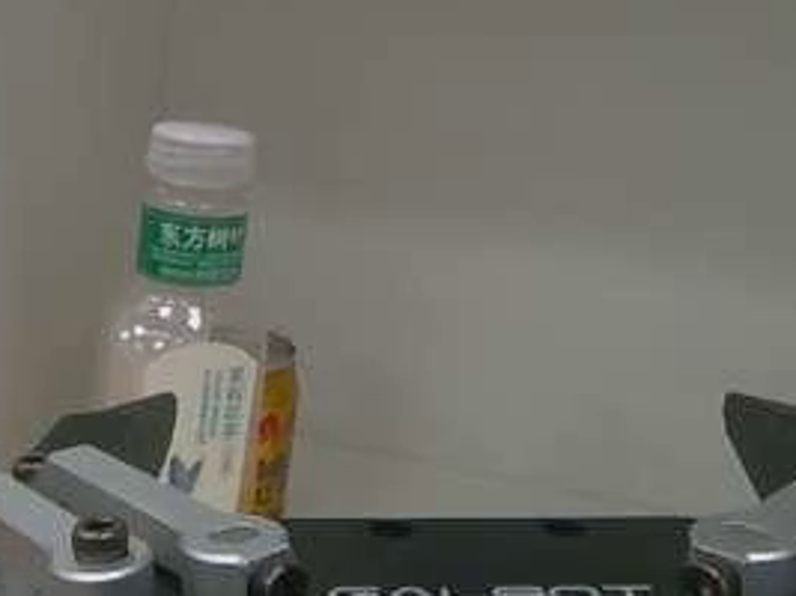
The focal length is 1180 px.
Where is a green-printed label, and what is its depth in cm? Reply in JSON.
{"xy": [186, 248], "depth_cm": 44.1}
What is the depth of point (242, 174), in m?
0.448
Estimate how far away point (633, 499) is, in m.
0.647
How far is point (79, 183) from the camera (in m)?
0.572
